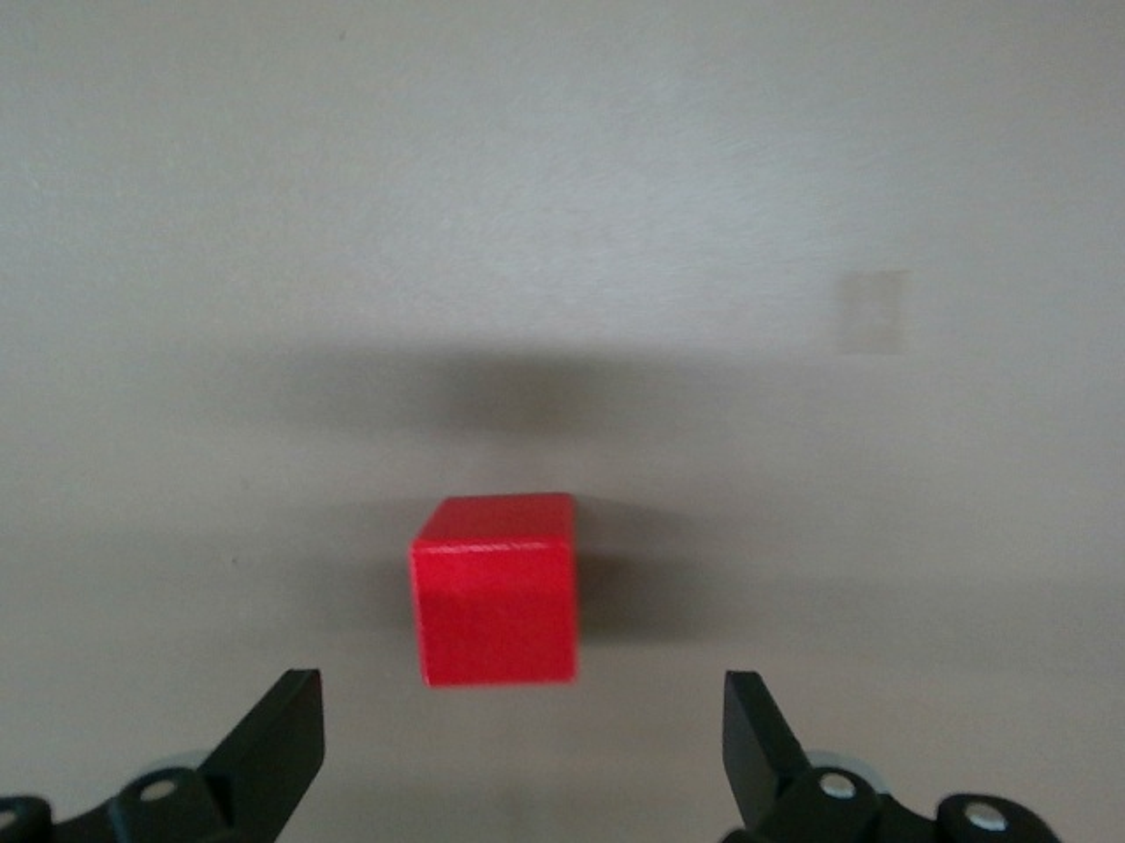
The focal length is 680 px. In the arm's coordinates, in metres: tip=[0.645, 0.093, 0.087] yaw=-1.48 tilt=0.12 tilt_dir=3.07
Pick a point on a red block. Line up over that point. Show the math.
Red block: at (496, 589)
Where the gripper would land: (535, 612)
Offset right in the picture ≈ -0.011 m
Offset up in the picture ≈ 0.008 m
Picture right, in the arm's axes = (cos(yaw), sin(yaw)) = (cos(-1.48), sin(-1.48)) = (0.091, -0.996)
Picture up, in the arm's axes = (-sin(yaw), cos(yaw)) = (0.996, 0.091)
Move = offset right * picture right + offset up * picture up = -0.011 * (0.091, -0.996) + 0.008 * (0.996, 0.091) = (0.007, 0.012) m
New position = tip + move = (0.645, 0.093) + (0.007, 0.012) = (0.652, 0.105) m
Length of the move = sqrt(0.007^2 + 0.012^2) = 0.014 m
Lined up already (within 0.02 m)? 0.014 < 0.02, so yes
